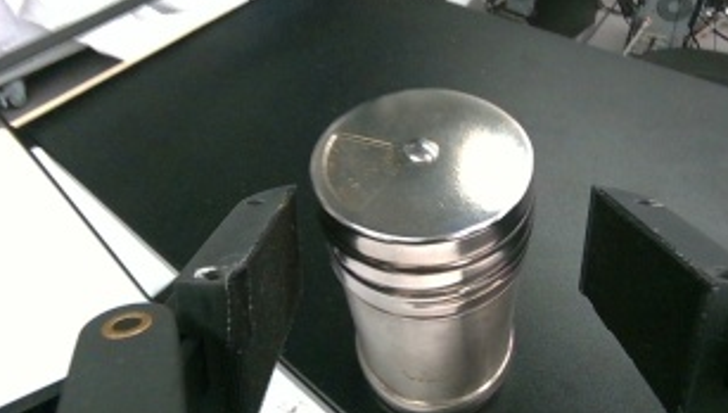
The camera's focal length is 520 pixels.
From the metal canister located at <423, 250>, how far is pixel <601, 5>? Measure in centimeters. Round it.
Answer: 202
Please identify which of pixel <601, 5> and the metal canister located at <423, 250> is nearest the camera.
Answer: metal canister located at <423, 250>
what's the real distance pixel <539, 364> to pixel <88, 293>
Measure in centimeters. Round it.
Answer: 33
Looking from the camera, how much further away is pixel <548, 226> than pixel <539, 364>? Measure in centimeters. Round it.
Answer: 3
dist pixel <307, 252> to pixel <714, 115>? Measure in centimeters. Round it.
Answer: 17
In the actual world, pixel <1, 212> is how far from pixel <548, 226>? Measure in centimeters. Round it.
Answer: 45
